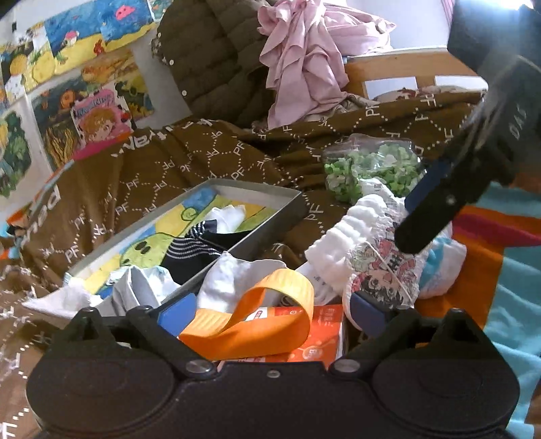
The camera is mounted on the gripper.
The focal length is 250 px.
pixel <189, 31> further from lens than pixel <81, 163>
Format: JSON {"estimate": true}
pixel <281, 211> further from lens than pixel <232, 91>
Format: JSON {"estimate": false}
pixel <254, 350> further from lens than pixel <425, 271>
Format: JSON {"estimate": false}
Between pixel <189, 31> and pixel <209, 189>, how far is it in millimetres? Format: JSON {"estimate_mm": 655}
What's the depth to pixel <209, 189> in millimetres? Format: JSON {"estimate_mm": 508}
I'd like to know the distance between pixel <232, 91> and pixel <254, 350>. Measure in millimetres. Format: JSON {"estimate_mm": 798}
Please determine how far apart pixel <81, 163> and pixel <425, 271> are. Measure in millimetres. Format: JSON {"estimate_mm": 770}
